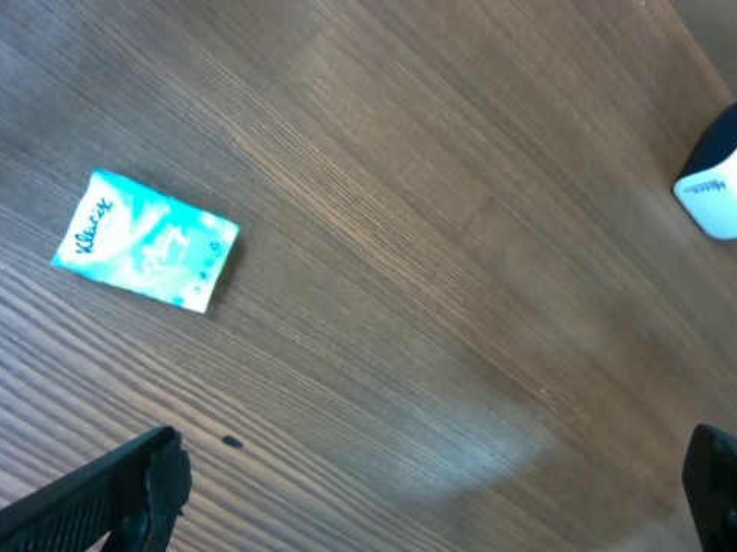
the crinkled packet sideways distance from gripper: Left 5.8 inches
the crinkled packet depth along approach from fingertips: 6.3 inches
